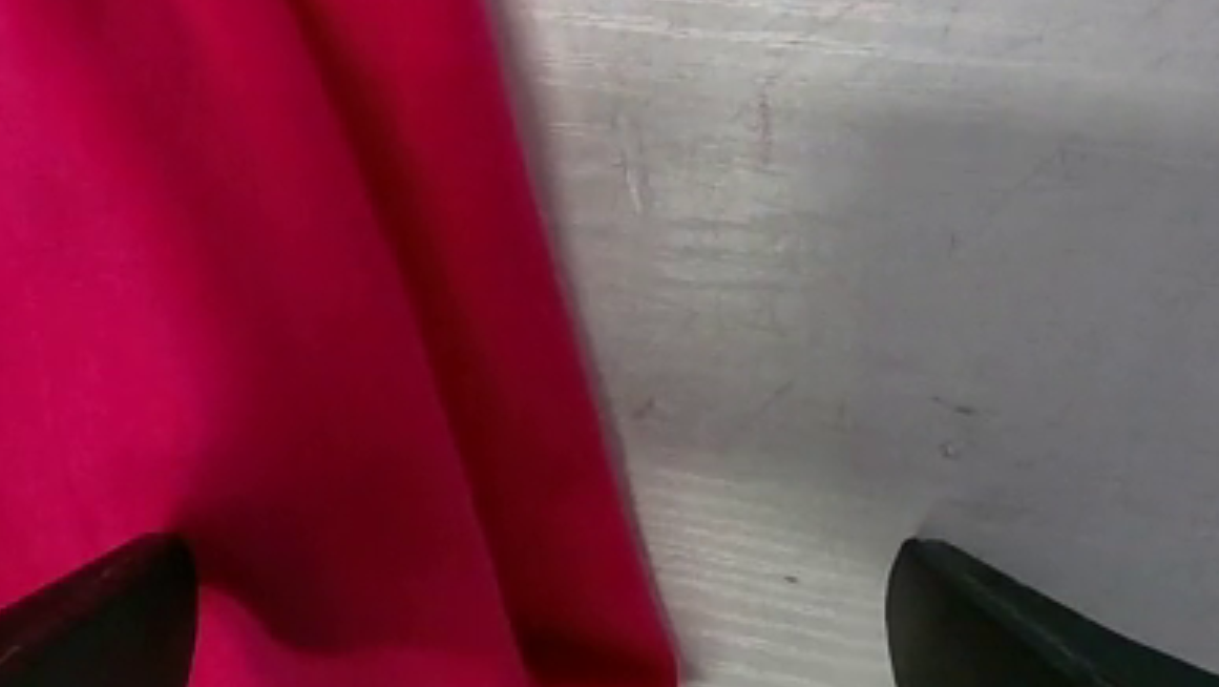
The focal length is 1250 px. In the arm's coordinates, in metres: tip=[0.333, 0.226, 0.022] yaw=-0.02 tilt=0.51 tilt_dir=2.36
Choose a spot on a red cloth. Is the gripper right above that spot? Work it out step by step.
Red cloth: pixel (33, 181)
Where the gripper would land: (534, 520)
Offset right in the image ≈ -0.053 m
Offset up in the image ≈ 0.042 m
Image right, in the arm's axes = (cos(yaw), sin(yaw)) = (cos(-0.02), sin(-0.02)) = (1.000, -0.020)
Image up, in the arm's axes = (-sin(yaw), cos(yaw)) = (0.020, 1.000)
Move = offset right × image right + offset up × image up = -0.053 × (1.000, -0.020) + 0.042 × (0.020, 1.000) = (-0.052, 0.043) m
Target = tip + move = (0.333, 0.226) + (-0.052, 0.043) = (0.281, 0.269) m
Distance to move = √((-0.052)² + 0.043²) = 0.067 m
Lined up (within 0.02 m)? 0.067 ≥ 0.02, so no
